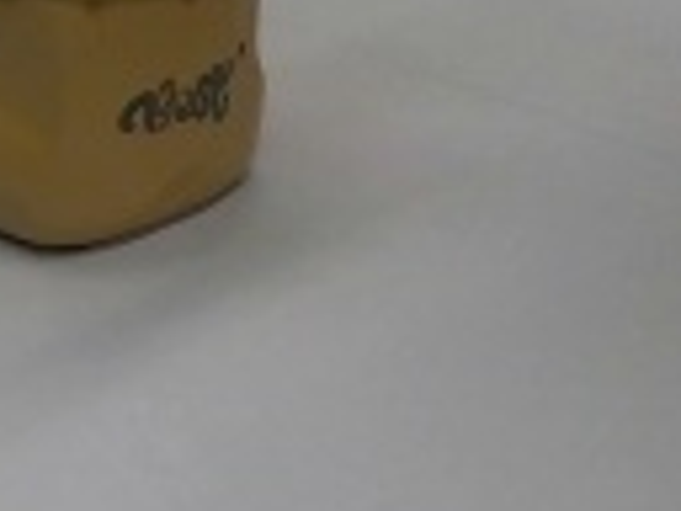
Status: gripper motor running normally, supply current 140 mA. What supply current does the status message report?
140 mA

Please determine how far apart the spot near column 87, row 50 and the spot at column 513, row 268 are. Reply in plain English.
The straight-line distance between the spot near column 87, row 50 and the spot at column 513, row 268 is 108 millimetres.

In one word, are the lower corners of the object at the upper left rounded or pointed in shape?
Rounded

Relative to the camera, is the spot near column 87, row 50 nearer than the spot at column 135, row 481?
no

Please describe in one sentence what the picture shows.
The picture shows part of a yellowish-tan object with dark, stylised lettering, standing on a plain light grey surface.

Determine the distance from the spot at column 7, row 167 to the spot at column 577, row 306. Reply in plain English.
The spot at column 577, row 306 lies at a distance from the spot at column 7, row 167 of about 130 millimetres.

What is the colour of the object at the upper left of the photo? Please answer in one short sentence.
The object is a yellowish tan.

